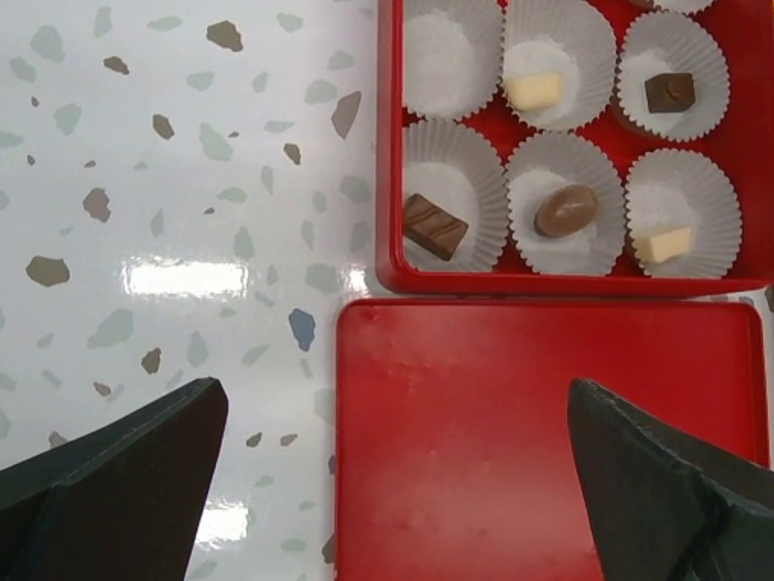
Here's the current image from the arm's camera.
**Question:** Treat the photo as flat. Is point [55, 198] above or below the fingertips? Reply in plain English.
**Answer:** In the photo, point [55, 198] is above the fingertips.

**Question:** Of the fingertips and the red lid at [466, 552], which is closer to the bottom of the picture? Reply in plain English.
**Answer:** The red lid at [466, 552] is nearer the bottom of the picture than the fingertips.

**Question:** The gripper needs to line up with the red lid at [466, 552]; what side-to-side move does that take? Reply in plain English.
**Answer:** 2.9 cm right or so.

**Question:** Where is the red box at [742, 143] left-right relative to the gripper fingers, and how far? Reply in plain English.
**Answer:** Maybe 18.3 cm right.

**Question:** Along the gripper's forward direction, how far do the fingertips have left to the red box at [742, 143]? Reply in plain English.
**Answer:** Around 19.4 cm to go.

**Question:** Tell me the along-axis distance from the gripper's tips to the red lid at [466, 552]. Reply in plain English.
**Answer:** I'd say 2.4 cm.

